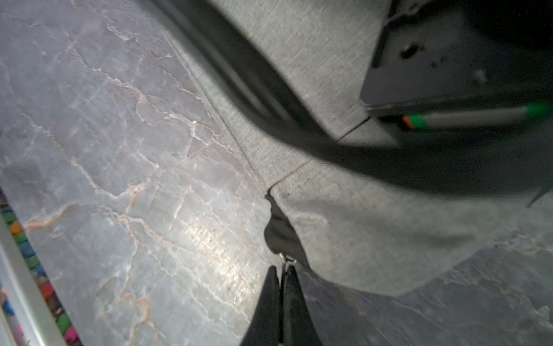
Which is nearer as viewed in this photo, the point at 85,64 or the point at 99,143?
the point at 99,143

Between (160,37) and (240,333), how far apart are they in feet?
0.74

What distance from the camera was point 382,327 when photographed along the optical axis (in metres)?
0.10

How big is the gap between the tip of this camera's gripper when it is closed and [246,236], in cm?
3.6

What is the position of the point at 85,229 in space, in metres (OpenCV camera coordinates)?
(-0.141, 0.041, 0.144)

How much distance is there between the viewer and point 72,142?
0.539 ft

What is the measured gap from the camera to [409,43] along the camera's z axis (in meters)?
0.07

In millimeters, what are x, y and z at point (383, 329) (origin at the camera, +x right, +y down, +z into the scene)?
(58, 79, 103)

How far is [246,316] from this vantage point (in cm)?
11.4

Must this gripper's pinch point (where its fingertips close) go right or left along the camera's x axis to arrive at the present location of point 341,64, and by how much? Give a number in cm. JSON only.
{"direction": "right", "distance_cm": 3.5}

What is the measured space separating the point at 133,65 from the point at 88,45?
2.46 inches

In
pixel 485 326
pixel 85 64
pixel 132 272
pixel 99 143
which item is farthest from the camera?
pixel 85 64

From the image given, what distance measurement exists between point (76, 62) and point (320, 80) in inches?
9.20

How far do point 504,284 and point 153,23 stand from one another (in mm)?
306

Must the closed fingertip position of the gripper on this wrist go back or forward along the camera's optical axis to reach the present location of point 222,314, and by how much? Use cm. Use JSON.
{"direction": "forward", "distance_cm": 2.1}

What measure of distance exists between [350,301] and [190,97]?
17.2 cm

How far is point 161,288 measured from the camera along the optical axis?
0.412ft

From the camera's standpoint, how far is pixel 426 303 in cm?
10.3

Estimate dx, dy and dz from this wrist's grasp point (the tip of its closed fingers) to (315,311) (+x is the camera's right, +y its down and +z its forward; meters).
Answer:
(0.022, 0.024, 0.014)

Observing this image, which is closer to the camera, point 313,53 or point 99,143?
point 313,53

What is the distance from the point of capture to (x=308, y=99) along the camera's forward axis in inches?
4.69

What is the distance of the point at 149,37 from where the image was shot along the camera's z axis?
0.18 meters

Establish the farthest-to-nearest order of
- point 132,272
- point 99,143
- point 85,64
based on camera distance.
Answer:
point 85,64
point 99,143
point 132,272

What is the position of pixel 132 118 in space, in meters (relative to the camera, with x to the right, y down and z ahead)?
(-0.118, -0.040, 0.160)

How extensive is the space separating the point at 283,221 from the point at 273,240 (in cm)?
1.2

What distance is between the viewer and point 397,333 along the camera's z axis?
0.10m

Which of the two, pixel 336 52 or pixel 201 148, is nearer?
pixel 336 52
